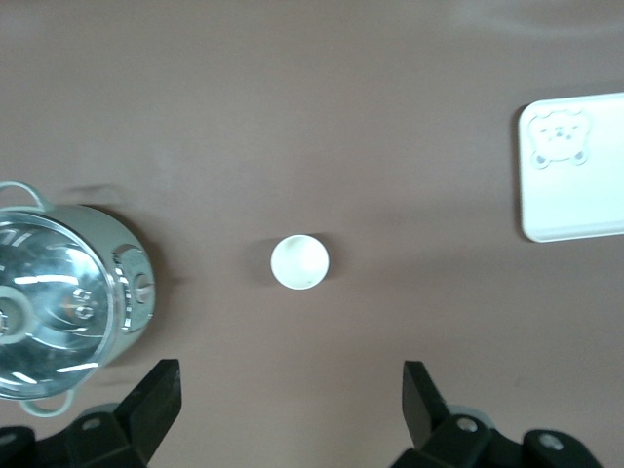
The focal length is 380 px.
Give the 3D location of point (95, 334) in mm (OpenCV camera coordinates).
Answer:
(-307, 135, 522)

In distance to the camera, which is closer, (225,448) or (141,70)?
(141,70)

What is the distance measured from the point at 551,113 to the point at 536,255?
22.6 centimetres

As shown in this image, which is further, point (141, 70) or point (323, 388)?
point (323, 388)

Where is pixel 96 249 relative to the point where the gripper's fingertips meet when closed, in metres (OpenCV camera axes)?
(-0.260, -0.049, 0.299)

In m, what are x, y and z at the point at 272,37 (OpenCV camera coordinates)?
(-0.064, -0.303, 0.567)

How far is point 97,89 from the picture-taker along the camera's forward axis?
0.567m

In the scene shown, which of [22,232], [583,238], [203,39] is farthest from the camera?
[583,238]

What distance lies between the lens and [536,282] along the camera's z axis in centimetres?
62.0

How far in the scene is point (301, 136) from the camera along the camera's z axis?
1.916 ft

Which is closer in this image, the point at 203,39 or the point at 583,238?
the point at 203,39

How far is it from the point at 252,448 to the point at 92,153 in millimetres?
544

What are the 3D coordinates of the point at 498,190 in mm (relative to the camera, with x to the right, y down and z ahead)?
(294, -76, 602)

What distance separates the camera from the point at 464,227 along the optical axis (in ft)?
1.991

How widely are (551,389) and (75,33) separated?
3.118 ft

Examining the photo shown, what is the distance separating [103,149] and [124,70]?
0.123 m

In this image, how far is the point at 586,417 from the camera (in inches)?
25.50

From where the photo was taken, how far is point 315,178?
1.941 feet

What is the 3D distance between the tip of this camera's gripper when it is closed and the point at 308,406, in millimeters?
515

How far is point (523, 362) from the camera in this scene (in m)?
0.633

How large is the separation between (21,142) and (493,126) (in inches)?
28.76

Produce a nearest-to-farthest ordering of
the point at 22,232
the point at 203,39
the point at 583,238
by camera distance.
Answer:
the point at 22,232
the point at 203,39
the point at 583,238

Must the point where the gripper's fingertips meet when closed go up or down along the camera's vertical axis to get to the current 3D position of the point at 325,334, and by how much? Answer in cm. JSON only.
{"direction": "down", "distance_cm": 9.6}

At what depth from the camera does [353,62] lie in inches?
22.64

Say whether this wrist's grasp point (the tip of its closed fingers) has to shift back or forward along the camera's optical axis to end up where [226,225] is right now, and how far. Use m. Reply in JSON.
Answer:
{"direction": "forward", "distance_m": 0.431}

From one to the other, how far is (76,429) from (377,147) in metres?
0.549

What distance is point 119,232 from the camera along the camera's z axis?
535mm
